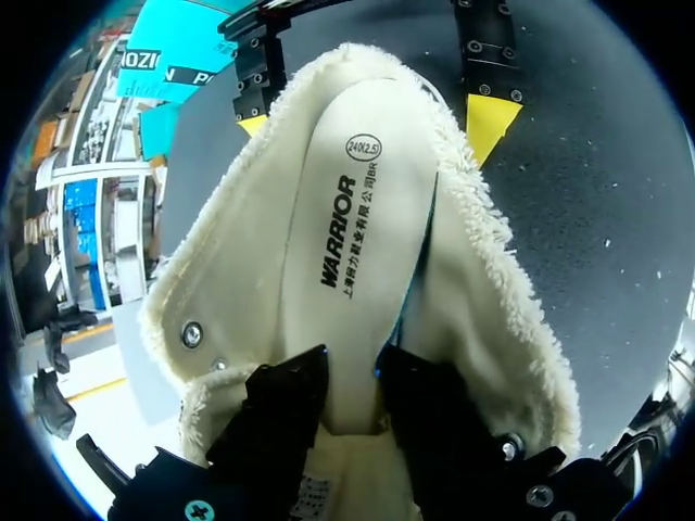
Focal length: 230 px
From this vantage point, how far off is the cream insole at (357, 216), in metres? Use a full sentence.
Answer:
Relative to the camera, the cream insole at (357, 216) sits at a depth of 0.090 m.
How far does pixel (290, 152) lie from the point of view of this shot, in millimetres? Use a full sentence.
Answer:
From the viewpoint of this photo, pixel (290, 152) is 87 mm away.
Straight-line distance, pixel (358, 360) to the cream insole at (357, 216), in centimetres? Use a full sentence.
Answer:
The distance separating pixel (358, 360) and the cream insole at (357, 216) is roughly 6.2 cm.
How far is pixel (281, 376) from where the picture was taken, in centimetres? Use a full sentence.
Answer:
The distance between the lens and pixel (281, 376) is 7.2 cm.
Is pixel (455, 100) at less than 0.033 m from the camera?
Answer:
No
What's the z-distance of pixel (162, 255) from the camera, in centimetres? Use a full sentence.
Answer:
The z-distance from the camera to pixel (162, 255) is 33.1 cm.
